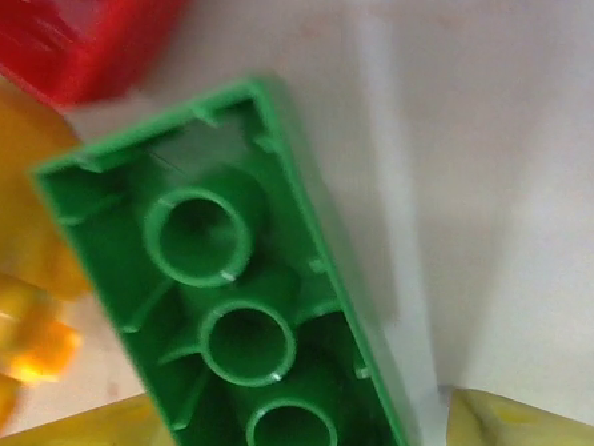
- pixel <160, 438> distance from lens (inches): 3.0
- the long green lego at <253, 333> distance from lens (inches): 2.9
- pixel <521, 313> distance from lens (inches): 3.5
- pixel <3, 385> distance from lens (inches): 3.1
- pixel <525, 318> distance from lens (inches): 3.5
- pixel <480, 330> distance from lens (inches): 3.6
